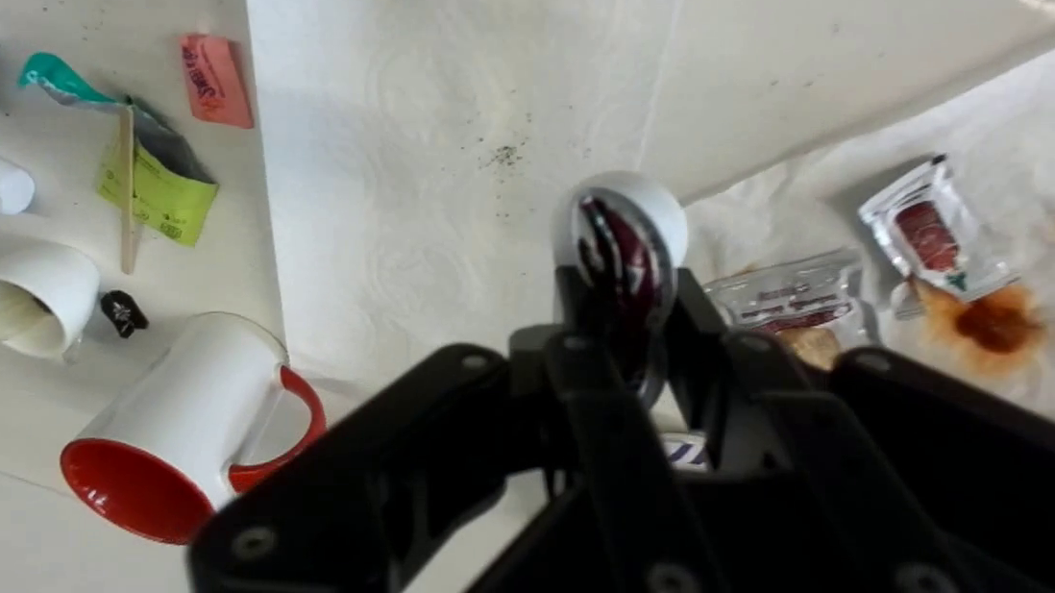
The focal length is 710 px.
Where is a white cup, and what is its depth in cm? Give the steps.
Location: (64, 286)
Opposite edges: (5, 258), (78, 335)
Size in pixels = √((78 - 5)² + (335 - 258)²) = 106 px
True size ≈ 6.0 cm
Depth = focal length · true size / size in pixels = 710 · 6.0 / 106 = 40.2 cm
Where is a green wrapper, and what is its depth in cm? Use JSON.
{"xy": [170, 188], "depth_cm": 37.2}
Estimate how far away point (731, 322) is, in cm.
34.4
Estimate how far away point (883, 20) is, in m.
0.26
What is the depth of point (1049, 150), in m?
0.27
